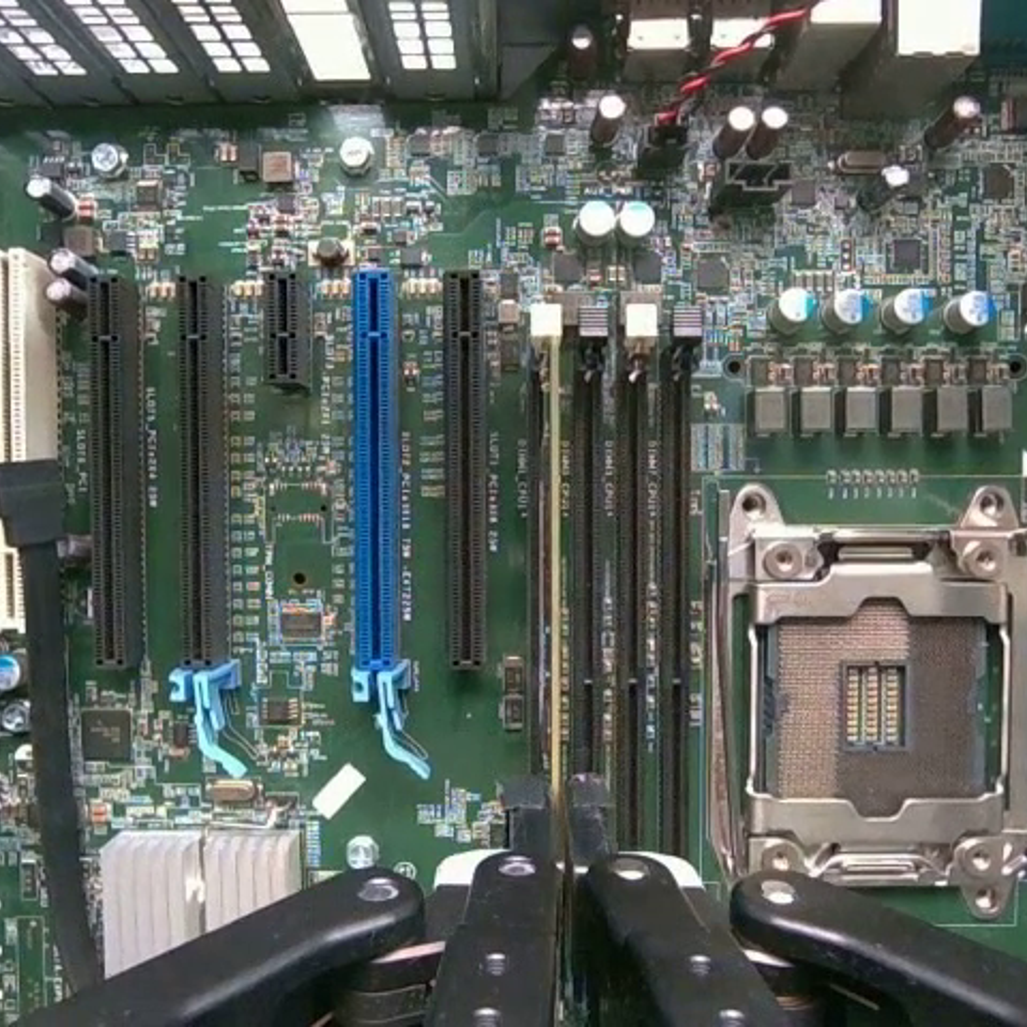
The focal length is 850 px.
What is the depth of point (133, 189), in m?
0.198
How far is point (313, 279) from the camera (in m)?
0.198
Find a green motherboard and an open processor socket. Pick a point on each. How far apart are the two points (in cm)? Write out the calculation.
Green motherboard: pixel (313, 773), depth ~ 20.1 cm
Open processor socket: pixel (882, 707), depth ~ 19.6 cm
Gap across the image ~ 13.5 cm
Depth gap = 20.1 - 19.6 = 0.5 cm
Distance = sqrt(gap across the image**2 + depth gap**2) = sqrt(13.5**2 + 0.5**2) = 13.5 cm
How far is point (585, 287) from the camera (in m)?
0.197
